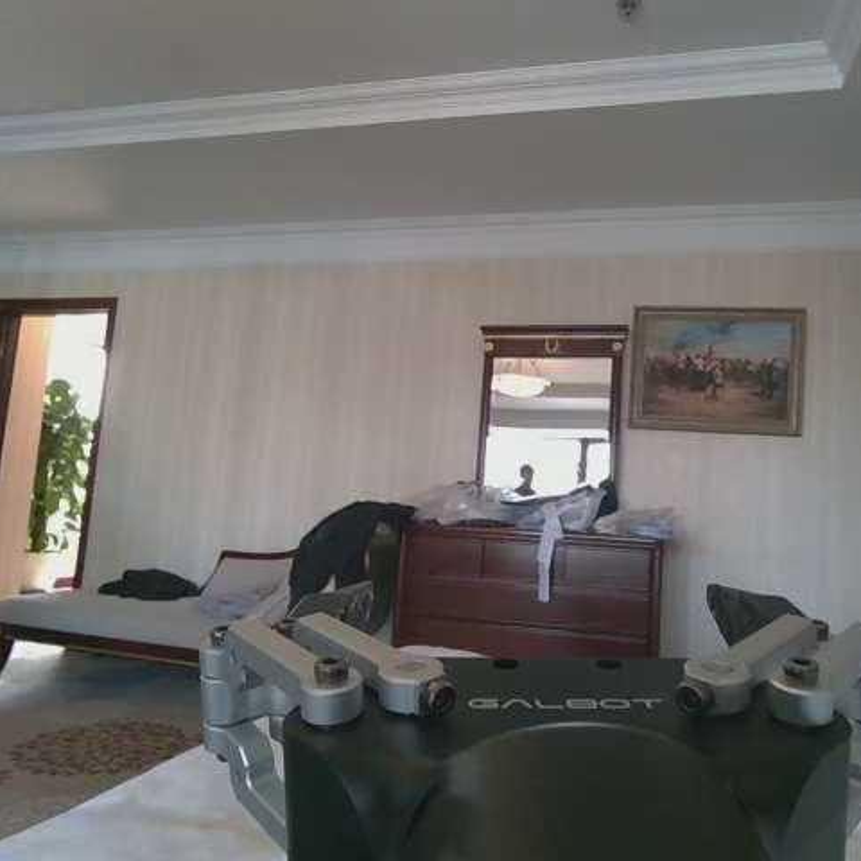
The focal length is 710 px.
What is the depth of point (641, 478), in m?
3.42
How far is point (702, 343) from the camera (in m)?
3.42
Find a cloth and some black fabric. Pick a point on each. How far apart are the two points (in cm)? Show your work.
Cloth: pixel (329, 555), depth ≈ 286.4 cm
Black fabric: pixel (149, 583), depth ≈ 369.8 cm
Offset across the image ≈ 120.1 cm
Depth offset = 369.8 - 286.4 = 83.4 cm
Distance = √(offset across the image² + depth offset²) = √(120.1² + 83.4²) = 146.2 cm
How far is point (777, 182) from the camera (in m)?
3.18
